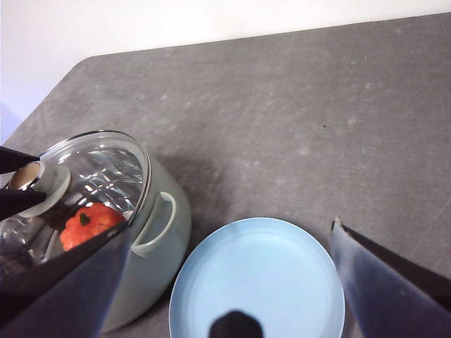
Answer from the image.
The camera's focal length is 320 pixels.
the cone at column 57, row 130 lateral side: not in this picture
